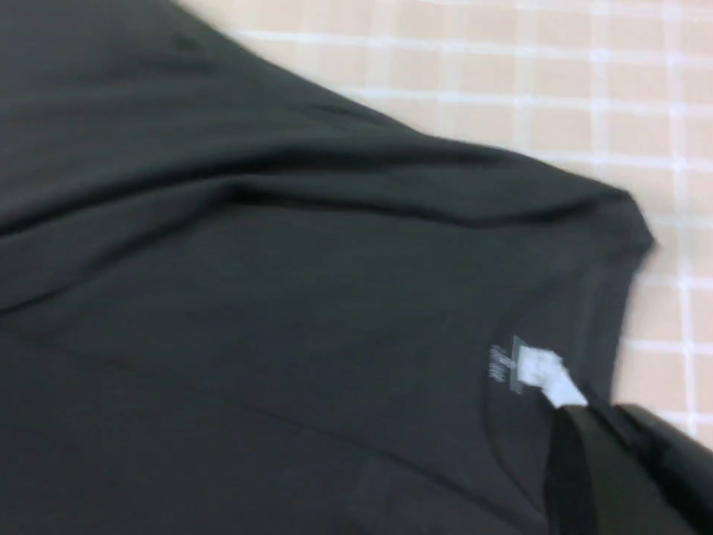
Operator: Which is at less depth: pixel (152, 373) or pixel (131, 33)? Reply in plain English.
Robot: Should be pixel (152, 373).
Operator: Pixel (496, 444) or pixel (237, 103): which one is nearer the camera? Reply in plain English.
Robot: Pixel (496, 444) is closest.
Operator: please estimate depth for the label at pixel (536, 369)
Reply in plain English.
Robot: Somewhere near 14.7 inches.
